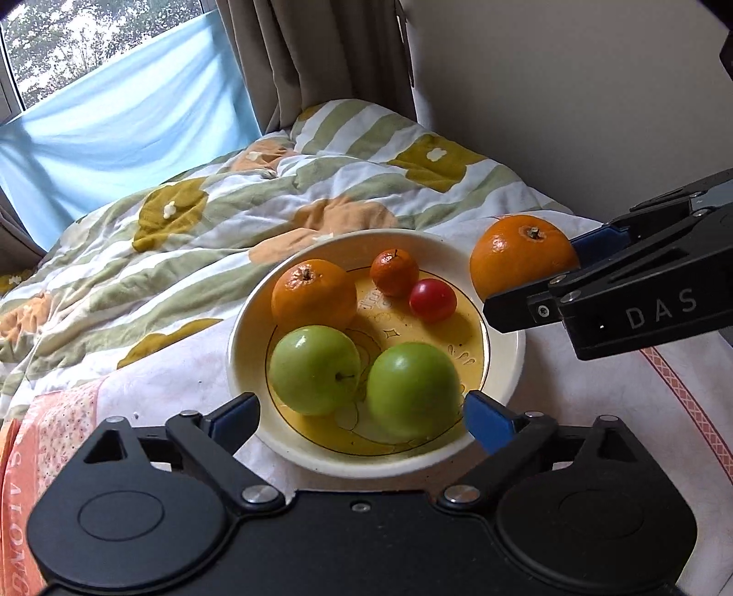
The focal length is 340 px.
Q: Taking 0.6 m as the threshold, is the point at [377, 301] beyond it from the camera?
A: no
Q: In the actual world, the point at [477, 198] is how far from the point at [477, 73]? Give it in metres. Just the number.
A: 0.549
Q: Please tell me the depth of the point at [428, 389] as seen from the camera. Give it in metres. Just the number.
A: 0.167
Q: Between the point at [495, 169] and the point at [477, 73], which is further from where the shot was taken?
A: point at [477, 73]
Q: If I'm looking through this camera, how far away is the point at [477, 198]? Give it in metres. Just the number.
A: 0.596
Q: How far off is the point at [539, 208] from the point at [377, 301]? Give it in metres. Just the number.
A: 0.457
